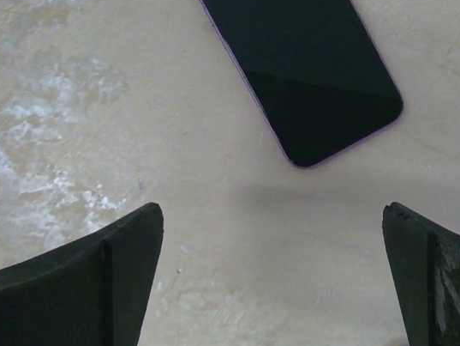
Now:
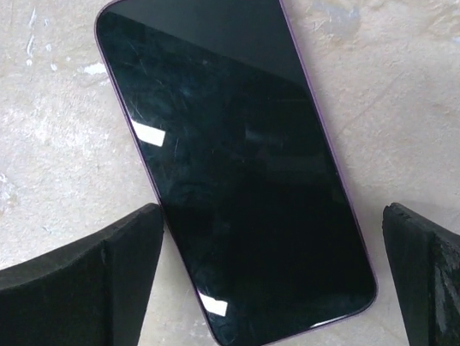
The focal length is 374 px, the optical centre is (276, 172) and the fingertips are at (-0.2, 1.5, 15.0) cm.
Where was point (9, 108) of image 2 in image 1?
[115, 19]
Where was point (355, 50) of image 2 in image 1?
out of view
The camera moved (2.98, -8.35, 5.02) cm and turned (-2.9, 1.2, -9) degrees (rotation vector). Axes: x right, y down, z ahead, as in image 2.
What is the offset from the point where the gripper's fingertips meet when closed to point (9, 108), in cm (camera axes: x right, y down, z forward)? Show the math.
Match in image 1: (115, 19)
Lens distortion: small
Corrected for the turn = (115, 19) rotated by (2.9, -1.2, 9) degrees = (130, -30)
Disparity in y = -30 - 108 = -138 px
Pixels from centre = -30 - 172 = -202 px
Depth = (focal length · move down - pixels from centre · move ahead) / disparity = (374 · (-8.35) - (-202) · 5.02) / (-138) = (-3122.9 - (-1014.04)) / (-138) = -2108.86 / (-138) = 15.3 cm
Right of the camera ≈ -11.1 cm
Down from the camera ≈ -2.6 cm
Offset = (right, down, depth) - fingertips = (-11.1, -2.6, 15.3) - (-0.2, 1.5, 15.0) = (-10.9, -4.1, 0.3) cm
Between the fingers? no
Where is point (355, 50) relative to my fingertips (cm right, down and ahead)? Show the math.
Match in image 1: out of view, so can't triangulate
Depth ≈ 15.0 cm
Right of the camera = (x - centre x) · depth / focal length = (355 - 276) · 15.0 / 374 = 3.2 cm
Down from the camera = (y - centre y) · depth / focal length = (50 - 172) · 15.0 / 374 = -4.9 cm
Offset = (right, down, depth) - fingertips = (3.2, -4.9, 15.0) - (-0.2, 1.5, 15.0) = (3.4, -6.4, 0.0) cm
Between the fingers? no
